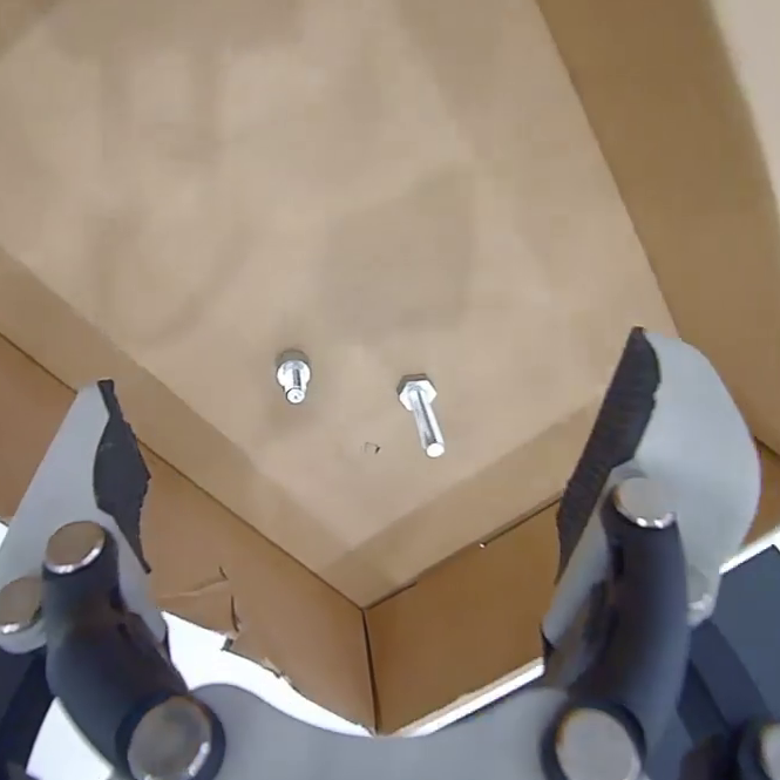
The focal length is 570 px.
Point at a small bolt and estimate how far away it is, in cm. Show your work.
Pixel: (415, 391)
Edges: (409, 377), (444, 452)
Apparent span = sqrt((444 - 409)^2 + (452 - 377)^2) = 83 px
Physical span ≈ 3.3 cm
Distance from the camera = focal length * physical span / apparent span = 570 * 3.3 / 83 = 22.7 cm
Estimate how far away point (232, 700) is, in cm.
6.1
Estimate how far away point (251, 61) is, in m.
0.16
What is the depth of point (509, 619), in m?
0.25
